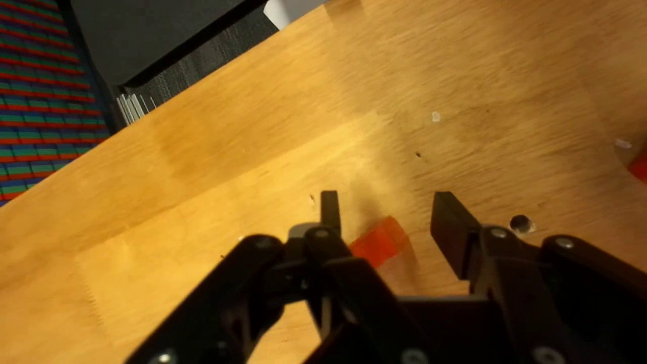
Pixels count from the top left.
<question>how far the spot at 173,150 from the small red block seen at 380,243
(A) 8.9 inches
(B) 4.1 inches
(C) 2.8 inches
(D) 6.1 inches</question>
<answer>D</answer>
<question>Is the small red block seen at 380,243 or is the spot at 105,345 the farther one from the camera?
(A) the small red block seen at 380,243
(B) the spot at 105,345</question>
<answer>B</answer>
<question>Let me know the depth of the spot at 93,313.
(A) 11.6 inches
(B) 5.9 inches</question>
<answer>A</answer>
